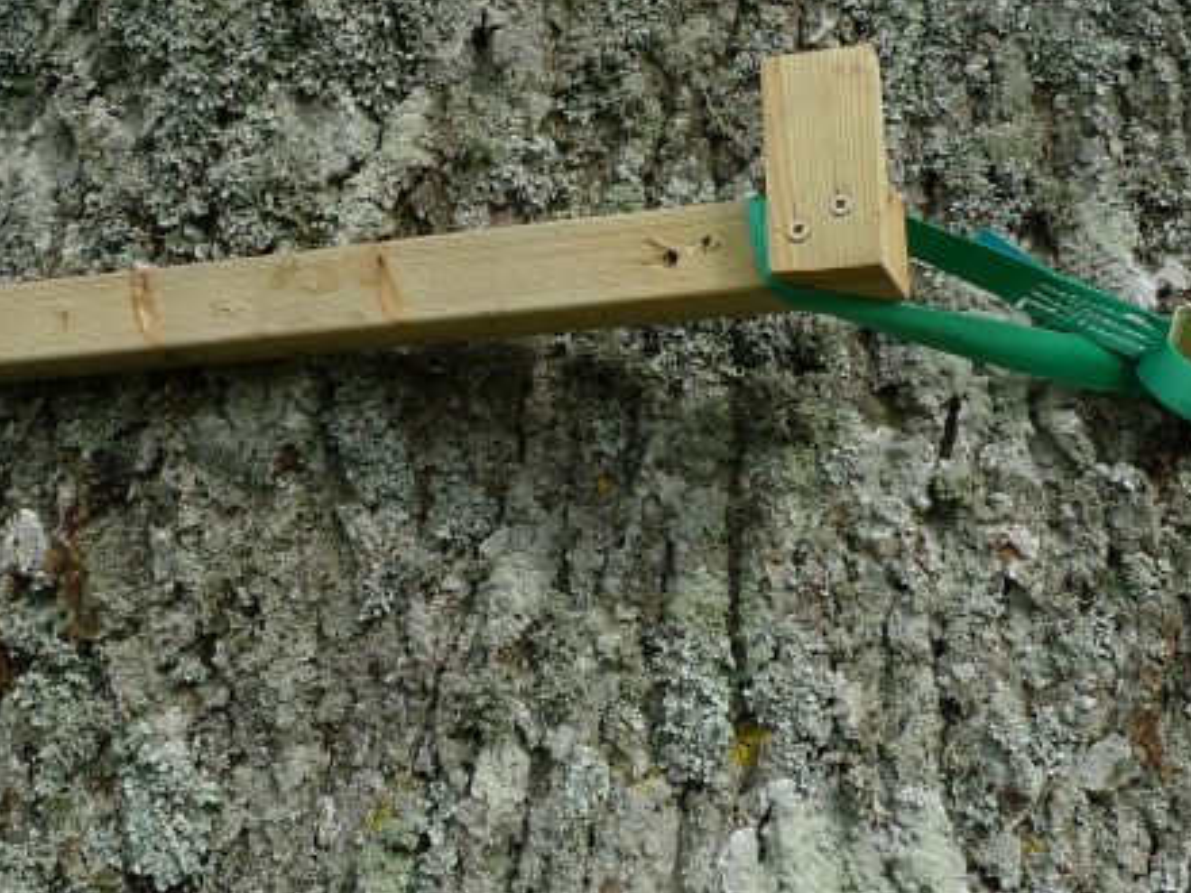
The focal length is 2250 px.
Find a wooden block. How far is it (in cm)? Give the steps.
Position in the image: (832, 174)
Opposite edges: (810, 52), (854, 293)
Apparent span = √((854 - 810)² + (293 - 52)²) = 245 px
Actual span ≈ 9.6 cm
Distance = focal length × actual span / apparent span = 2250 × 9.6 / 245 = 88.2 cm
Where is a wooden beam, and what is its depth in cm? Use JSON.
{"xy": [293, 288], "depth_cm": 95.0}
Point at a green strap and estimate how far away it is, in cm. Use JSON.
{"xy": [1124, 350], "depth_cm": 95.2}
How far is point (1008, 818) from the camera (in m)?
0.911
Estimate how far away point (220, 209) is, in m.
1.023
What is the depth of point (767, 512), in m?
0.941
